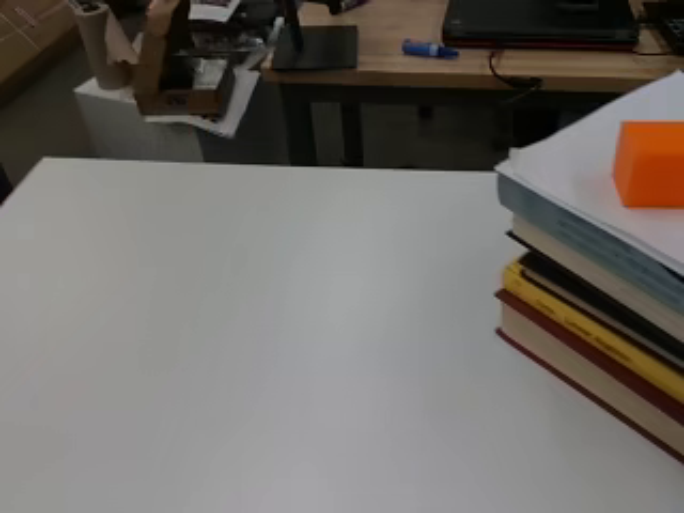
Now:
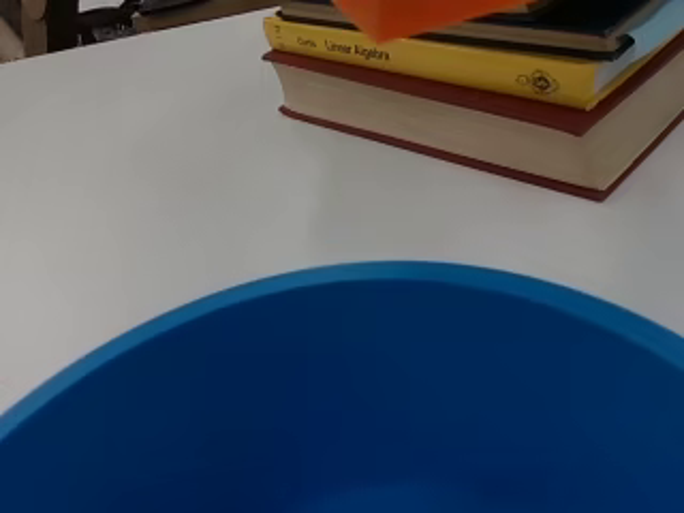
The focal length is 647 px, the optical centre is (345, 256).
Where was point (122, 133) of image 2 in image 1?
[351, 313]
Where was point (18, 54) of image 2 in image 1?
[126, 58]
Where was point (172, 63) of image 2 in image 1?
[372, 223]
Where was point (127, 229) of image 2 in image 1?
[391, 446]
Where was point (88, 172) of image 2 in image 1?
[334, 357]
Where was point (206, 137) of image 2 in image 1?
[431, 343]
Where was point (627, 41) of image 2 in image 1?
out of view
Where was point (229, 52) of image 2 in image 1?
[424, 225]
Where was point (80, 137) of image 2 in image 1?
[313, 306]
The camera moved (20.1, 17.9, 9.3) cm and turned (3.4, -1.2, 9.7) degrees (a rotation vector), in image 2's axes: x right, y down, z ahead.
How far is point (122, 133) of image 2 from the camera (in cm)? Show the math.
Match in image 1: (351, 313)
Lens distortion: small
Without the rotation = (351, 313) rotated by (-3.4, 1.2, -9.7) degrees = (377, 349)
Disparity in x = 377 − 122 = 255 px
Pixels from centre = 377 − 345 = 32 px
Depth = (focal length × move right − pixels from centre × move ahead) ÷ disparity = (647 × 20.1 − 32 × 9.3) ÷ 255 = (13004.7 − 297.6) ÷ 255 = 12707.1 ÷ 255 = 49.8 cm
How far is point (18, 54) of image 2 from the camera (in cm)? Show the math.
Match in image 1: (126, 58)
Lens distortion: small
Without the rotation = (126, 58) rotated by (-3.4, 1.2, -9.7) degrees = (118, 138)
Disparity in x = 118 − 18 = 100 px
Pixels from centre = 118 − 345 = -227 px
Depth = (focal length × move right − pixels from centre × move ahead) ÷ disparity = (647 × 20.1 − (-227) × 9.3) ÷ 100 = (13004.7 − (-2111.1)) ÷ 100 = 15115.8 ÷ 100 = 151.2 cm
